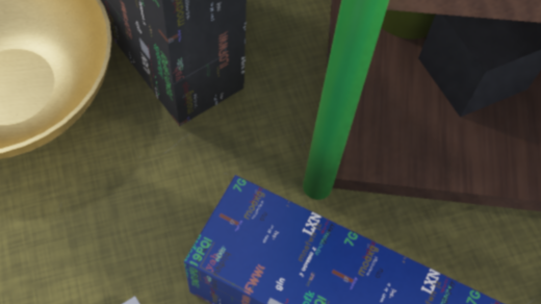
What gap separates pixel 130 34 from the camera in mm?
521

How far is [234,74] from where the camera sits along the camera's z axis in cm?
53.6

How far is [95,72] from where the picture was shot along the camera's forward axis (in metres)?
0.534

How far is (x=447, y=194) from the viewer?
51.5cm

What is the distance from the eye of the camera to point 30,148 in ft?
1.570

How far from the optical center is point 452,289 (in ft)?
1.387

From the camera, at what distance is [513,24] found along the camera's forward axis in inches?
19.99

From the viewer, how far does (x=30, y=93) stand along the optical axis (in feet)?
1.798
